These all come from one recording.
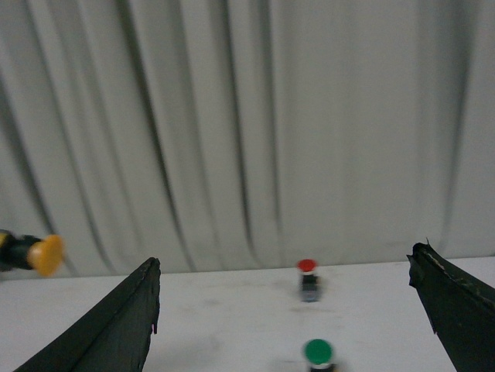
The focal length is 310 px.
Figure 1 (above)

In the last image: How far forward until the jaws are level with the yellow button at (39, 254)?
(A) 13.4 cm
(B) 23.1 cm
(A) 13.4 cm
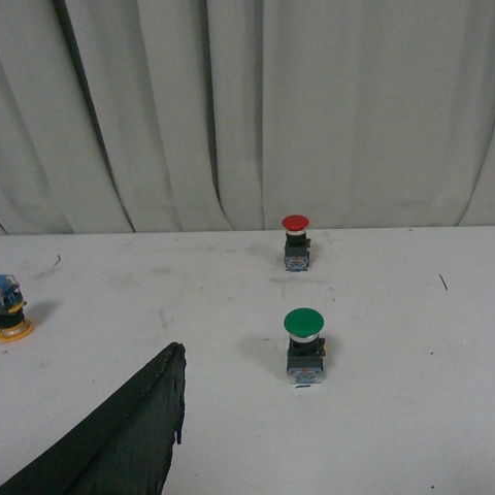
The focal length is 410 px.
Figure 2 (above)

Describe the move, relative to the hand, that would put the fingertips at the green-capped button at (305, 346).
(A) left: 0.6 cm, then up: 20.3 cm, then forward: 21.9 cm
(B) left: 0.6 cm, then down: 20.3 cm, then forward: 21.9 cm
(B) left: 0.6 cm, then down: 20.3 cm, then forward: 21.9 cm
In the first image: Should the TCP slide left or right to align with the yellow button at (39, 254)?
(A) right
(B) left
(B) left
